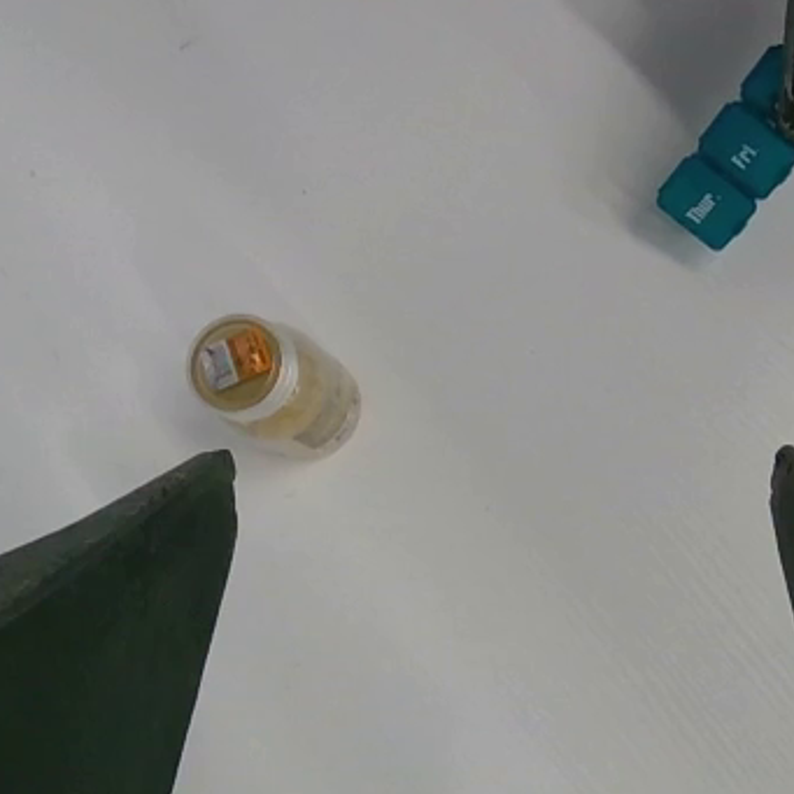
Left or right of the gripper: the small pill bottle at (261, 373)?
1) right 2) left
2
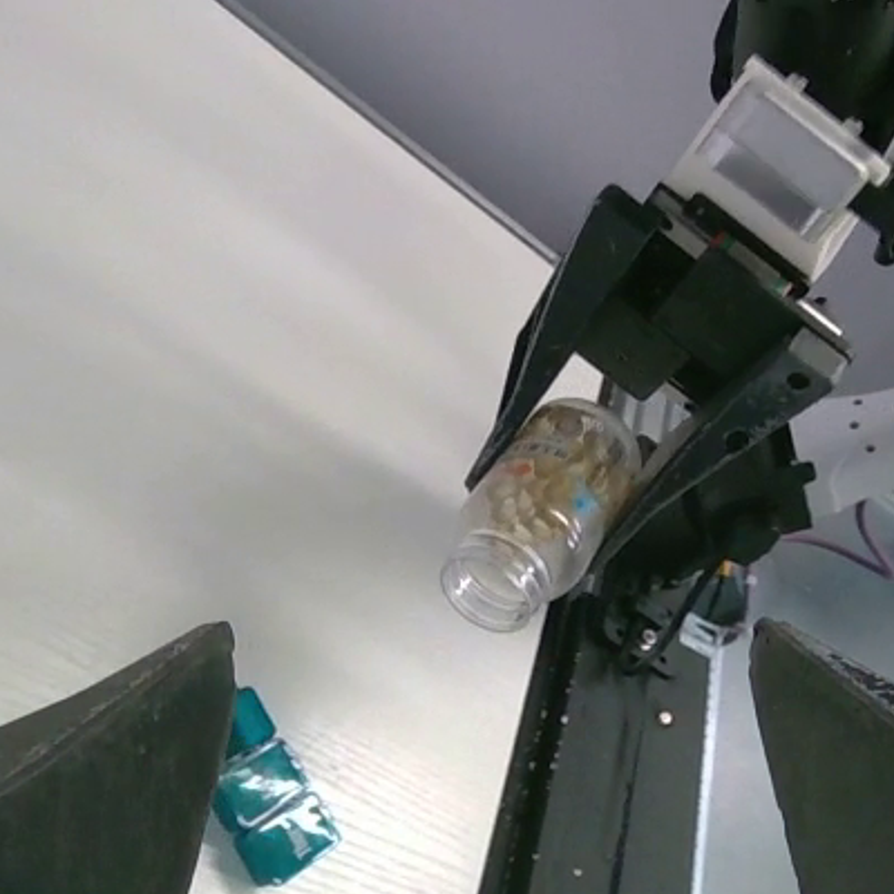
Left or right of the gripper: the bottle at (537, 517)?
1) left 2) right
2
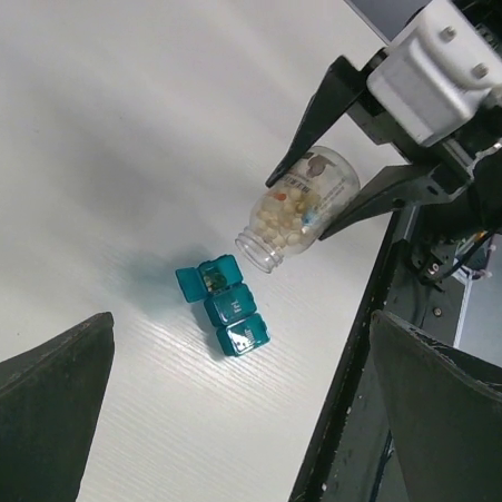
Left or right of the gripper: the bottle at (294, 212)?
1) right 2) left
1
